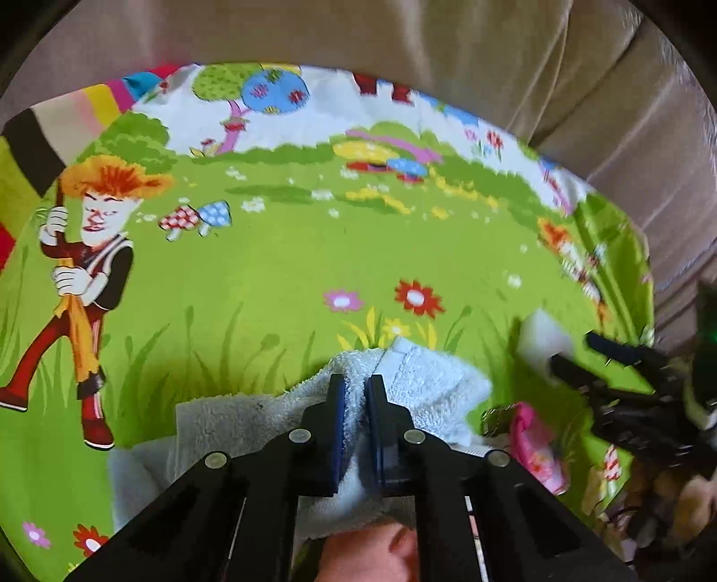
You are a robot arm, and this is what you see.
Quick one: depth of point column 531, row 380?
19.3 centimetres.

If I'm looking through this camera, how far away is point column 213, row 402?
11.0 centimetres.

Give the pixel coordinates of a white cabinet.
Not visible.

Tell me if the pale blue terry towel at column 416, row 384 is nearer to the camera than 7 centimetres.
No.

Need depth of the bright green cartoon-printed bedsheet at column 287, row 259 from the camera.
19.1 centimetres.

